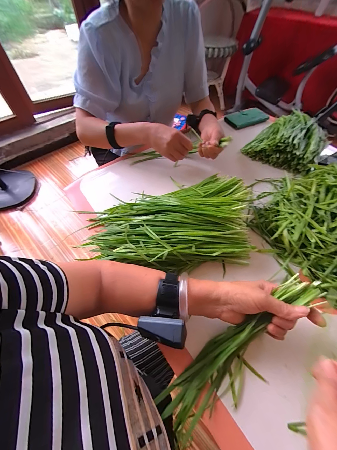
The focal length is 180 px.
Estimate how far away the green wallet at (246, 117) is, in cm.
69.9
